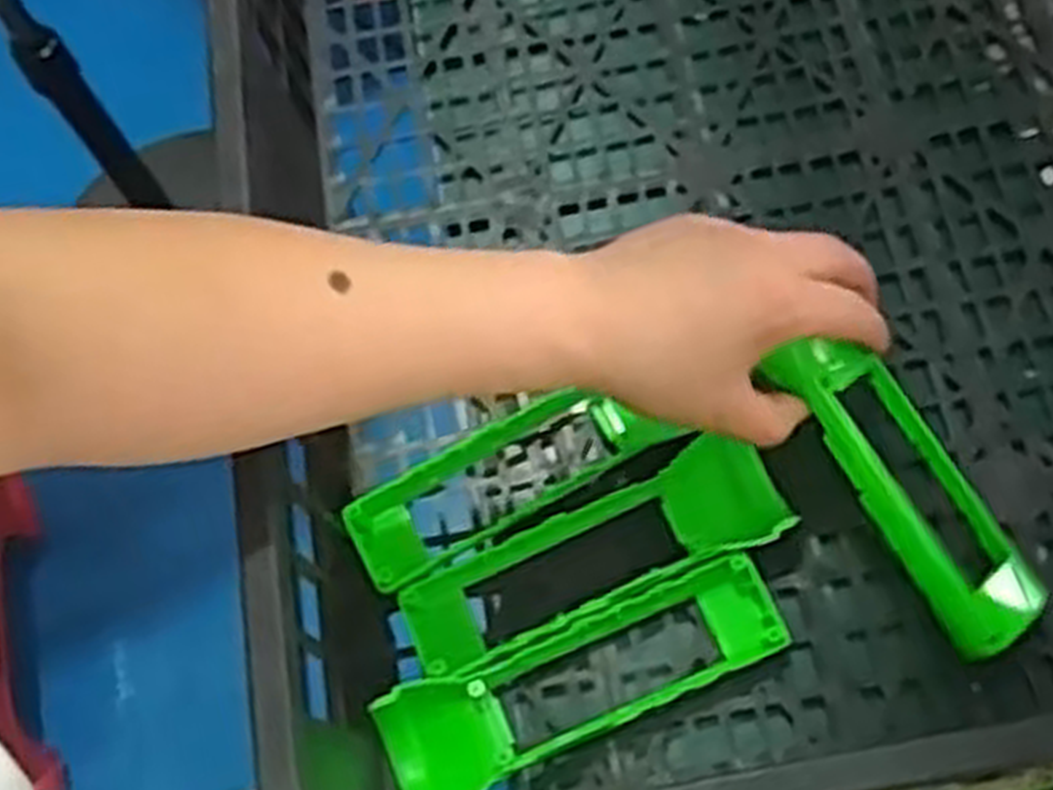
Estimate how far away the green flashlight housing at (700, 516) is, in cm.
53.3
